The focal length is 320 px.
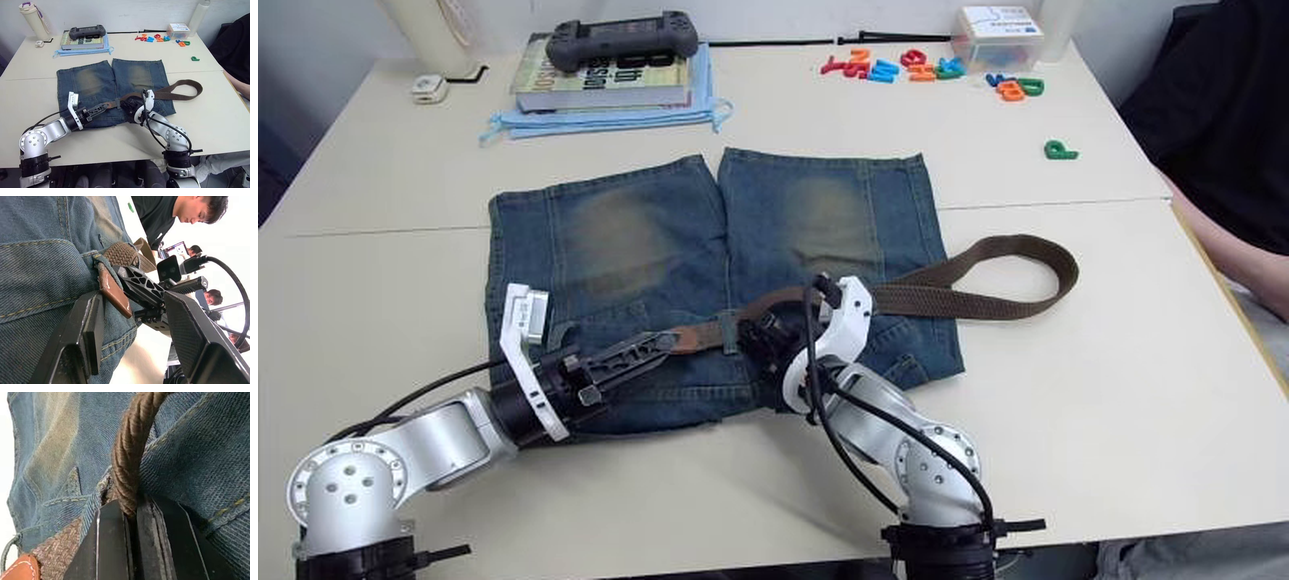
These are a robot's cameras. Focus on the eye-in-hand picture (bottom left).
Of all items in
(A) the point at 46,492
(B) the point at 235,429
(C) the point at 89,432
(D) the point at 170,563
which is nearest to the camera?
(D) the point at 170,563

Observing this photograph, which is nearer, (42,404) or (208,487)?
(208,487)

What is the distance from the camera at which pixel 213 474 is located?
9.1cm

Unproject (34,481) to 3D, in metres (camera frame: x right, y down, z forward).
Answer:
(-0.080, -0.004, 0.273)

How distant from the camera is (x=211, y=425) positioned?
8.9 cm

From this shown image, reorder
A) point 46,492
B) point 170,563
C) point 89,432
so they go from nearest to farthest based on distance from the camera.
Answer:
1. point 170,563
2. point 89,432
3. point 46,492

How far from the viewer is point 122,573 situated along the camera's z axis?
62 millimetres

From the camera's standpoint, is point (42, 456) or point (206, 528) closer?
point (206, 528)

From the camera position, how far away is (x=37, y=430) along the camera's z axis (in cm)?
29.9

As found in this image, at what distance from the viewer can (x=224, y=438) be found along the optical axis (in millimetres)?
88

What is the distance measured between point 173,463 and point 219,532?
0.084 ft

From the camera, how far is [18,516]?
0.32m

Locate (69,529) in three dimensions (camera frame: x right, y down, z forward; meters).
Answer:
(-0.024, 0.018, 0.131)

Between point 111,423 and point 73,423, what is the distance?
5.5 cm

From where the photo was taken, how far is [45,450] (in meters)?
0.25

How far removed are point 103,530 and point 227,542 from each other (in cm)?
3.6

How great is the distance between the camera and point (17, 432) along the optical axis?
1.228ft

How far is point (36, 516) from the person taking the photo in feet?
0.86

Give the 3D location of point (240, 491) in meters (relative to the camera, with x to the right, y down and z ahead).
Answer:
(0.031, 0.001, 0.084)

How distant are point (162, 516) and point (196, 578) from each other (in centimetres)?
2.1

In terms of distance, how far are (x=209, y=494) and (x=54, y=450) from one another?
167 mm

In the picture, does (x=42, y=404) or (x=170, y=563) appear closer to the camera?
(x=170, y=563)
